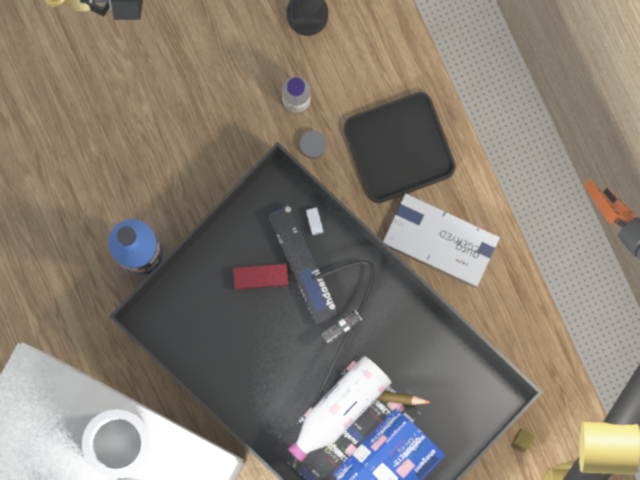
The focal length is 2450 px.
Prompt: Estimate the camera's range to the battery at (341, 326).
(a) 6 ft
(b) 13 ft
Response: b

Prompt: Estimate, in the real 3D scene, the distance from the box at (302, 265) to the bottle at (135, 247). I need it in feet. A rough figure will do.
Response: 1 ft

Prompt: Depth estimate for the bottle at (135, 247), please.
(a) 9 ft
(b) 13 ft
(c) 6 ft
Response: b

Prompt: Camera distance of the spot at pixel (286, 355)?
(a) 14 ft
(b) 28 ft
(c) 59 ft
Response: a

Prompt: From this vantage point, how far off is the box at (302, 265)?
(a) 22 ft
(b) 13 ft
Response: b

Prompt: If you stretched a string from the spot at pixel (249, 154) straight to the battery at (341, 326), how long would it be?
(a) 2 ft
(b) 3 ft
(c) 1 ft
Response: c

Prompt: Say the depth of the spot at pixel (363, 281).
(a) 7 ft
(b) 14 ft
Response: b

